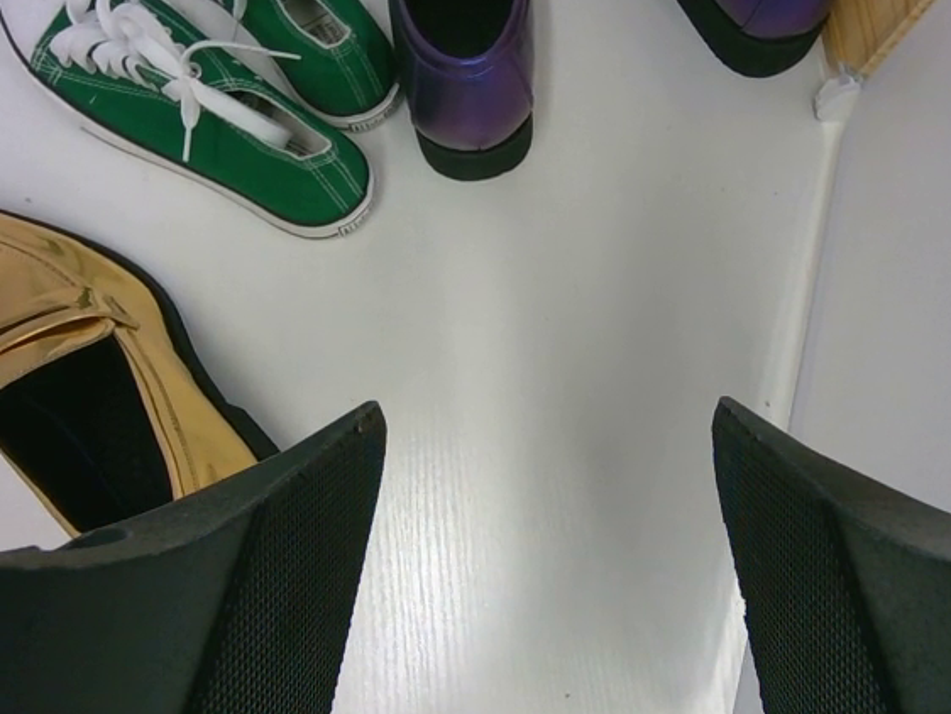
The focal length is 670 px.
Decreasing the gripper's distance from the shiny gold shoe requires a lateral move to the left.
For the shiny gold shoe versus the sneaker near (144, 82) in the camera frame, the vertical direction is down.
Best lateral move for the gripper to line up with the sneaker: left.
